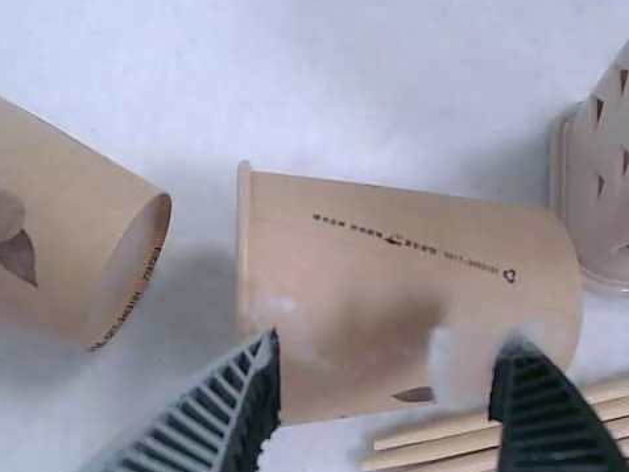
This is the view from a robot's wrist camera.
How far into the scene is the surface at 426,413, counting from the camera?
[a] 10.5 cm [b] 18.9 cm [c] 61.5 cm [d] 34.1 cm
b
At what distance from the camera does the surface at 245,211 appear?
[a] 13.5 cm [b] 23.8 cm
a
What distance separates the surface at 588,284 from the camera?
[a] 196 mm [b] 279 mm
a
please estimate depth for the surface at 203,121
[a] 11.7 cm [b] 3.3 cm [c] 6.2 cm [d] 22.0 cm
d
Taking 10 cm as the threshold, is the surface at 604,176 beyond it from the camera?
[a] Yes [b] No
a
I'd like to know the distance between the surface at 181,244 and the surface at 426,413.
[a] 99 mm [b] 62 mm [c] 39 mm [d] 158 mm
a
